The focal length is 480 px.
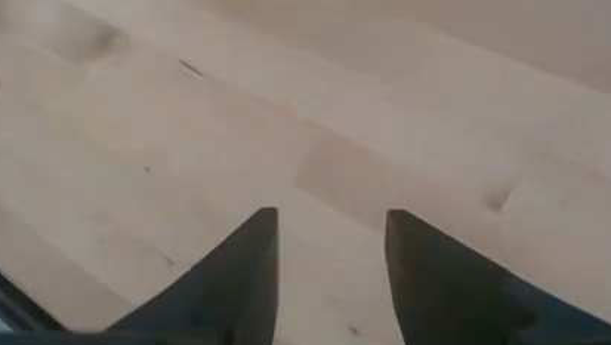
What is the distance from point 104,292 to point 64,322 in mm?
46

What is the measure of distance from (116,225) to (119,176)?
4.0 centimetres

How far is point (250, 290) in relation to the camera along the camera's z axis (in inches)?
2.63

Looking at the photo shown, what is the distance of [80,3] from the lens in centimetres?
43.5

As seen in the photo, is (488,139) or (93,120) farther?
(93,120)

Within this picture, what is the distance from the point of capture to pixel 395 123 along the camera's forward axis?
33.5 cm

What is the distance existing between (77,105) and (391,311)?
1.038 feet

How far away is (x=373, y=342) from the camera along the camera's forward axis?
1.055 feet

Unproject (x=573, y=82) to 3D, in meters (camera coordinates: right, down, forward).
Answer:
(0.171, -0.058, 0.304)

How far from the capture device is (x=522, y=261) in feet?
0.988

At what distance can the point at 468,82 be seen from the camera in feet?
1.060

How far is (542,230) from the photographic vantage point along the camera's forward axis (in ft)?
0.983

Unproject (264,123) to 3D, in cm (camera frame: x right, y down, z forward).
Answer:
(-3.2, -3.8, 36.4)

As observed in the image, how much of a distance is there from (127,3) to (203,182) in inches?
7.20

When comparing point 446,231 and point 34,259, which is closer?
point 446,231

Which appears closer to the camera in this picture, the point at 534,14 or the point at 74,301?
the point at 534,14

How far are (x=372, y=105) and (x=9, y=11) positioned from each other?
14.93 inches

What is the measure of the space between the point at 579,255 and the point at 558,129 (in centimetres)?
7.8

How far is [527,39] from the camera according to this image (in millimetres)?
315

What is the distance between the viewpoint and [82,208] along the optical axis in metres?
0.405

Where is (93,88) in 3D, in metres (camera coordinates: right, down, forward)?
(-0.188, -0.075, 0.417)
